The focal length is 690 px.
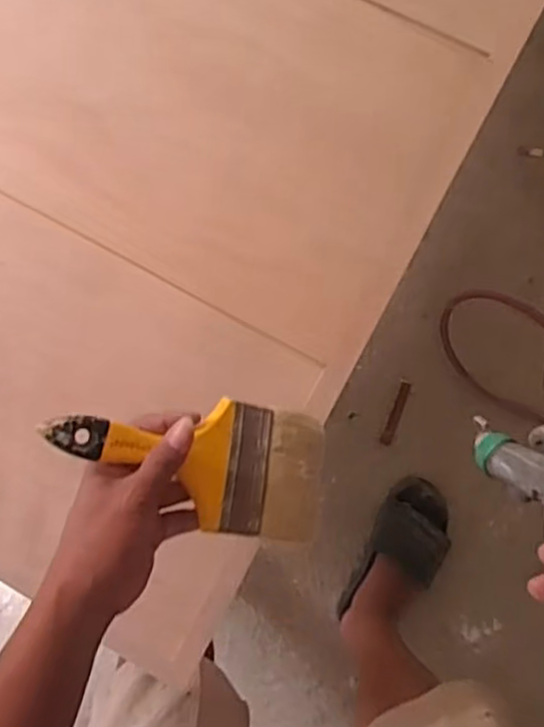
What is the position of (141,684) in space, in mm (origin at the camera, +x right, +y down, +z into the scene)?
(-144, 349, 788)

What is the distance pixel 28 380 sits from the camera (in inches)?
24.39

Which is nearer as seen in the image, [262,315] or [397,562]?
[262,315]

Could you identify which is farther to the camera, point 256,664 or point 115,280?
point 256,664

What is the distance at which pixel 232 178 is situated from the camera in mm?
610

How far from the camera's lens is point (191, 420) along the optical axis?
19.53 inches

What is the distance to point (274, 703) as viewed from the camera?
1.319 meters

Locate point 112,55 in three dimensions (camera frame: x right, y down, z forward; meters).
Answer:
(-0.143, -0.276, 0.588)

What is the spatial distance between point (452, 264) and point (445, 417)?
27.0 cm

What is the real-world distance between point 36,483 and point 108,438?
0.603 feet

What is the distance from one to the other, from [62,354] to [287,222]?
23.7cm

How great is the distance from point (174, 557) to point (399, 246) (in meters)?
0.329

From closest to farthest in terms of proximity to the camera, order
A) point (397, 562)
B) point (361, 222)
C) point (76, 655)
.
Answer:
point (76, 655) < point (361, 222) < point (397, 562)

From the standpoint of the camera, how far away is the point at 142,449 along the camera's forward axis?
495 mm

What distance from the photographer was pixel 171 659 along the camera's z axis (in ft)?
2.072

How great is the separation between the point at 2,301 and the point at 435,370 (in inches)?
32.30

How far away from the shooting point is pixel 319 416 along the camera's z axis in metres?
0.604

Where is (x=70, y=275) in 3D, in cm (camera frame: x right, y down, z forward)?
(-18.5, -8.1, 61.9)

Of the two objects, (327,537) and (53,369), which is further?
(327,537)

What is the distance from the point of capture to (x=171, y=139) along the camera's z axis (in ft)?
1.983

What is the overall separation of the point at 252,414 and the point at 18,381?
0.750 ft

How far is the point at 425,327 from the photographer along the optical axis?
4.012ft

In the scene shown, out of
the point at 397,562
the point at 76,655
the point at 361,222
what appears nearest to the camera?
the point at 76,655
